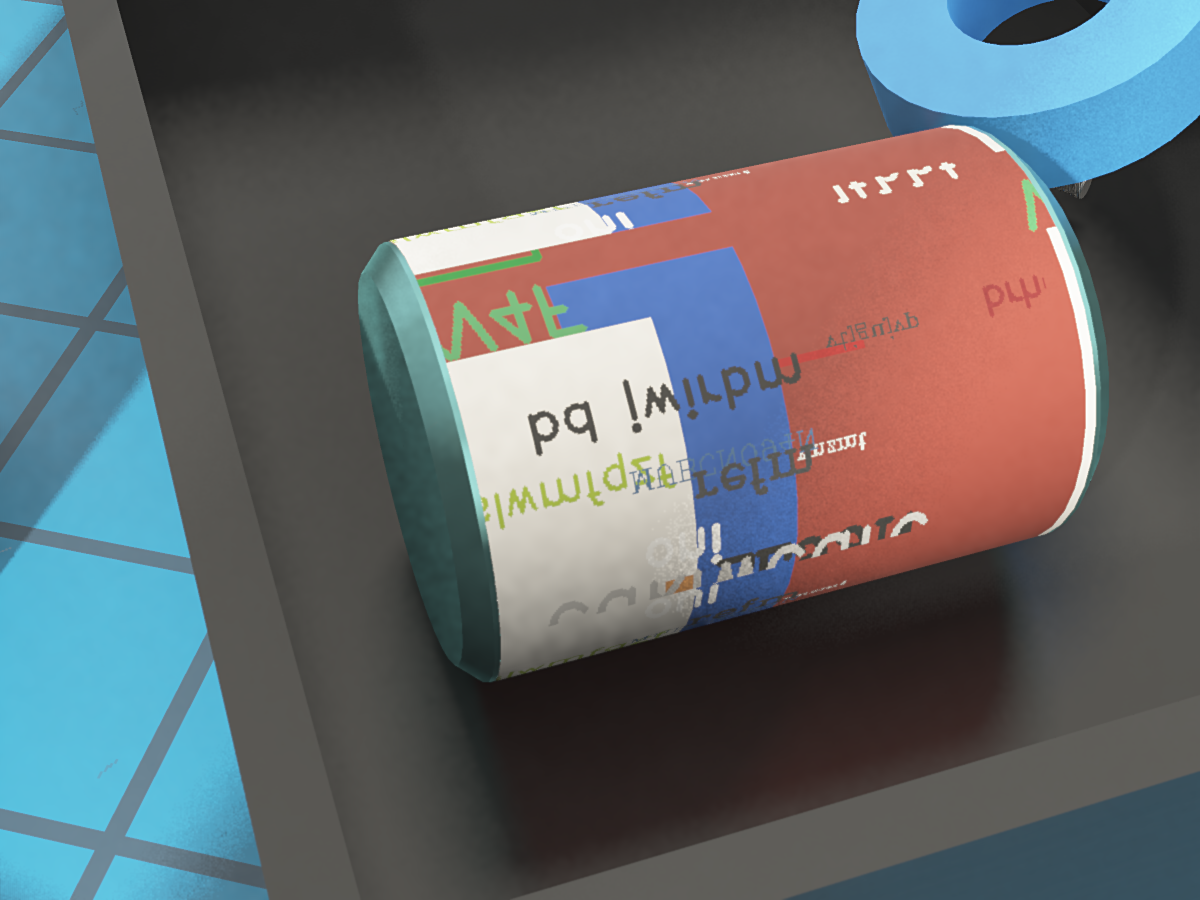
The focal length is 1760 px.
How far is the can seen at (730,392) from me, looking through this camera, in centimetres? Digits only. 26.4
Range to pixel (875,743), in centimetres? Digits only. 29.6
What's the z-distance of pixel (592,192) from the camera, in centimetres? Digits only. 40.3
What's the depth to pixel (748,774), in centimetres? Digits only. 29.2
